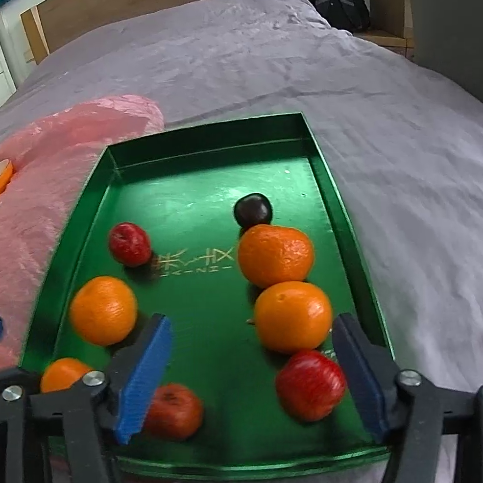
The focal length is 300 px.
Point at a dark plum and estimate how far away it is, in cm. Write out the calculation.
Pixel: (253, 211)
Endpoints: (234, 219), (271, 204)
Span in the image = sqrt((271 - 234)^2 + (219 - 204)^2) = 40 px
Physical span ≈ 2.9 cm
Depth = focal length * physical span / span in the image = 300 * 2.9 / 40 = 21.8 cm
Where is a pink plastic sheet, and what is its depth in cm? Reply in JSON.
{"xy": [31, 215], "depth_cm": 27.2}
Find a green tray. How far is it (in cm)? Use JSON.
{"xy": [204, 335], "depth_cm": 17.5}
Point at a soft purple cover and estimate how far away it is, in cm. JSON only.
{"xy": [457, 205], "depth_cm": 20.3}
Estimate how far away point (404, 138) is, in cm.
27.7
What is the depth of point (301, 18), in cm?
89.4
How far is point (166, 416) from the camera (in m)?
0.120
